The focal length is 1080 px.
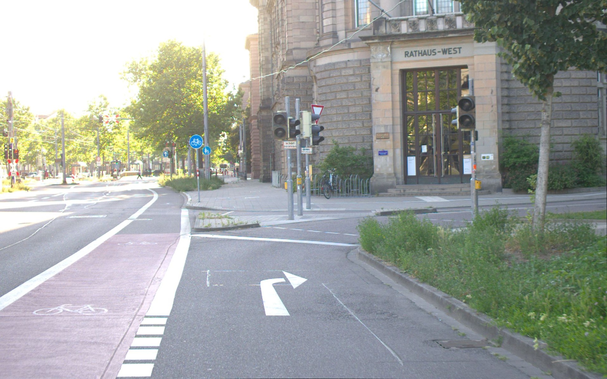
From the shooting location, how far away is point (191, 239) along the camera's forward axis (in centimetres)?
2400

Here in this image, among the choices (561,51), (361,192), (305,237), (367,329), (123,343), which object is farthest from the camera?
(361,192)

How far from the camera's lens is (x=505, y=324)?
10.1 metres

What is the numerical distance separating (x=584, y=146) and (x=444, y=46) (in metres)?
7.28

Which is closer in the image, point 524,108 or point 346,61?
point 524,108

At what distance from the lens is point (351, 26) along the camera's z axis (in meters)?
50.5

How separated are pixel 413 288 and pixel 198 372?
6113 mm

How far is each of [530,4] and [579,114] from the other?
1249 inches

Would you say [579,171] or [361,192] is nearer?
[579,171]

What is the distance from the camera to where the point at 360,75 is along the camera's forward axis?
49675 mm

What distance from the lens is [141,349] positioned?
9468mm

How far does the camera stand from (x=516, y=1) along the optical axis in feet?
52.0

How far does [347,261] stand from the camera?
18.6 m

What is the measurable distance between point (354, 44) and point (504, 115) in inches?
322

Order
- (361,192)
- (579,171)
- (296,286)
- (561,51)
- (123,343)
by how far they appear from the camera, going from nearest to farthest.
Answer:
(123,343), (296,286), (561,51), (579,171), (361,192)

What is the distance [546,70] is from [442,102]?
135 feet

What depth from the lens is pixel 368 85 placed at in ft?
162

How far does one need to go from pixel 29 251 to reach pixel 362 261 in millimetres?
6701

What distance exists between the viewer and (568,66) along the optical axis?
15.9m

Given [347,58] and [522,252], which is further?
[347,58]

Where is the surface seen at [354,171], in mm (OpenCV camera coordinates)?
(2344, -638, 48266)

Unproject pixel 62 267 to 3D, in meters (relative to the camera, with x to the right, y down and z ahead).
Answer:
(-3.85, 1.31, 17.45)

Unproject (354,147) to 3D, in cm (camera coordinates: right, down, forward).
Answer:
(234, -167, 4799)
